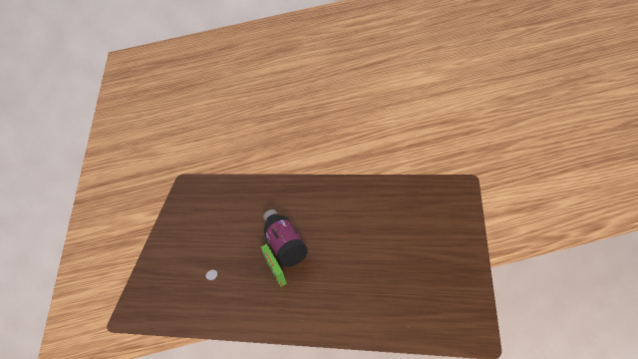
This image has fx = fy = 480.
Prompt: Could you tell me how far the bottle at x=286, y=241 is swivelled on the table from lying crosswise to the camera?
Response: 63 deg

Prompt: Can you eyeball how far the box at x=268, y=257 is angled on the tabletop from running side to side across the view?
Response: 62 deg

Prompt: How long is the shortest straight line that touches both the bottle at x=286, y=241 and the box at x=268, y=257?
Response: 0.6 cm

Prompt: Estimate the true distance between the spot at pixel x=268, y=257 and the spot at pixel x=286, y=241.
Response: 4.5 cm

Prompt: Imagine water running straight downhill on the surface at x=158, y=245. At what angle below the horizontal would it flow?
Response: 0 deg

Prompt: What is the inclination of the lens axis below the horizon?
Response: 45 deg

